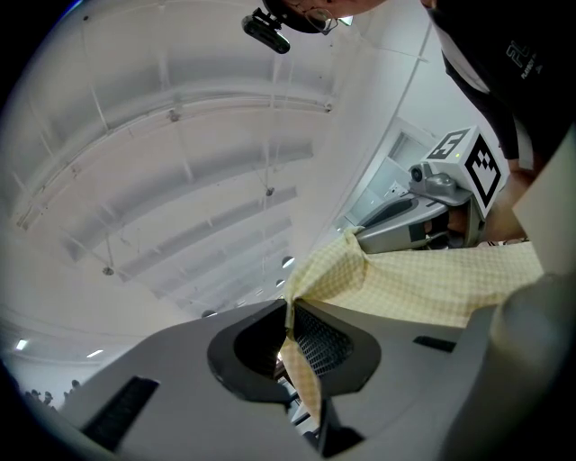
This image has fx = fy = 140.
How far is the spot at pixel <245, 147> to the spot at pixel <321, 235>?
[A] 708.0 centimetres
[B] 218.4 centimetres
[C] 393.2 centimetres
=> C
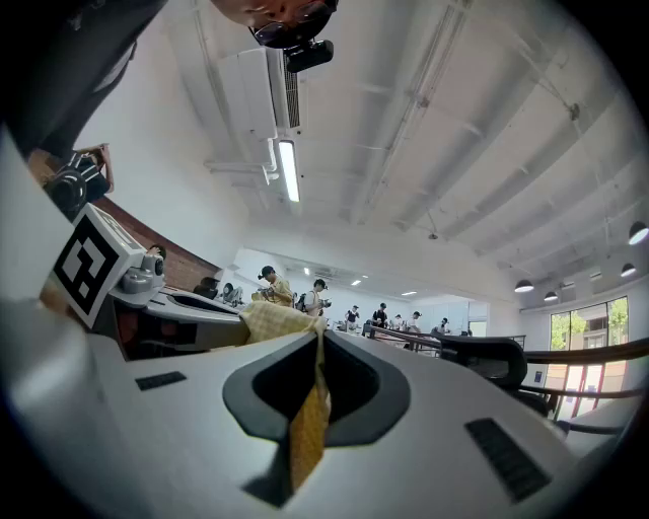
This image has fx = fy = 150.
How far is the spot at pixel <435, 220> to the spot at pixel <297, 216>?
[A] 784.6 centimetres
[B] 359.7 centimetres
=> B
